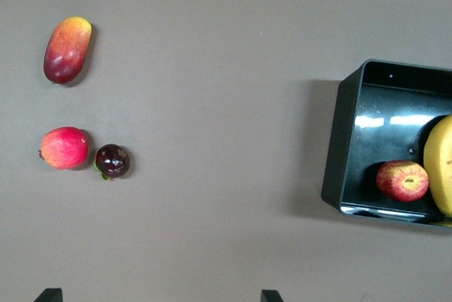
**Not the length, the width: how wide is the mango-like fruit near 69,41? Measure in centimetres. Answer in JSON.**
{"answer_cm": 6.3}

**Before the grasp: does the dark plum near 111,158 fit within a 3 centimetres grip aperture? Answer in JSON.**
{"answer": false}

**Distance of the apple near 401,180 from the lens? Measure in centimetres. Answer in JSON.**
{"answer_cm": 54.5}

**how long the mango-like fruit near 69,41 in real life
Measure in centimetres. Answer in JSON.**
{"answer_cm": 11.4}

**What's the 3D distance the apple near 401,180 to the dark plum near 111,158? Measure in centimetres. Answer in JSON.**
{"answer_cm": 48.3}

